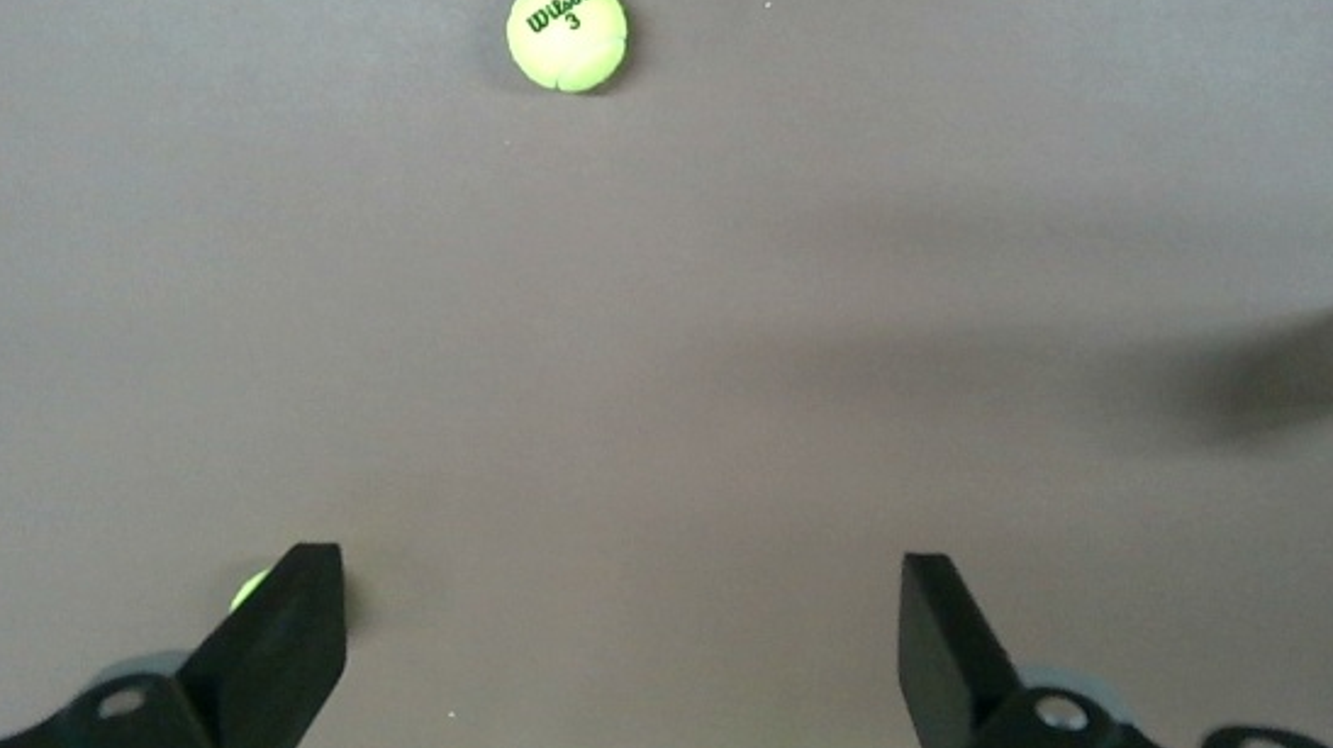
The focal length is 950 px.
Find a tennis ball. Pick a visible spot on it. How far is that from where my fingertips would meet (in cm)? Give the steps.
Where the fingertips would meet: at (623, 606), depth: about 16.4 cm
Tennis ball: at (564, 20), depth: about 52.3 cm
Forward = object depth - fingertip depth = 52.3 - 16.4 = 35.9 cm
Right of the fingertips: about -5.5 cm
Down from the fingertips: about -18.9 cm
Distance = sqrt(forward^2 + right^2 + down^2) = sqrt(35.9^2 + (-5.5)^2 + (-18.9)^2) = 40.9 cm
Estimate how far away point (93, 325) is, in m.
0.610
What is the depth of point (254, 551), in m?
0.638
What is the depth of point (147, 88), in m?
0.586
